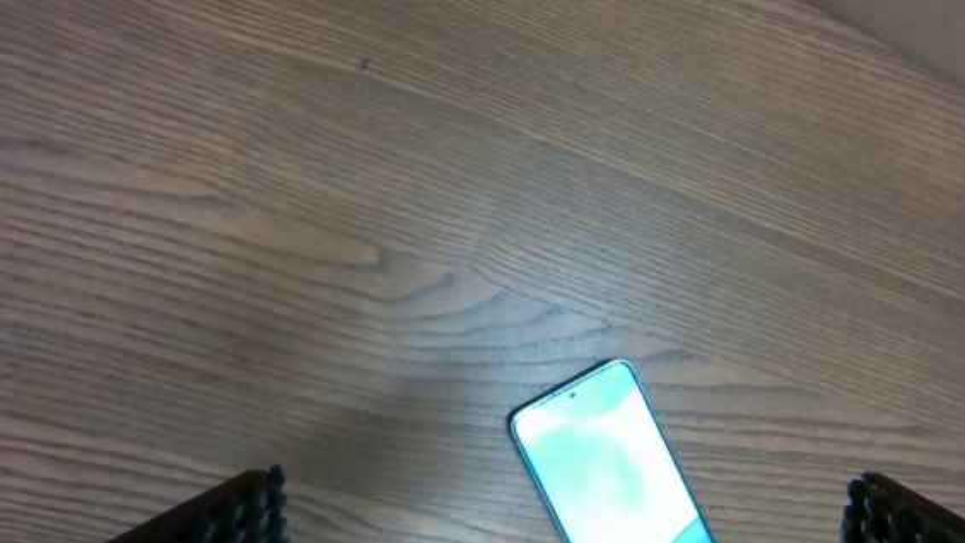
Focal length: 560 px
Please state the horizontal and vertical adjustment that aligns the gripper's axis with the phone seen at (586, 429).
2.1 cm to the right, 11.7 cm down

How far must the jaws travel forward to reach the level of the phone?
16.8 cm

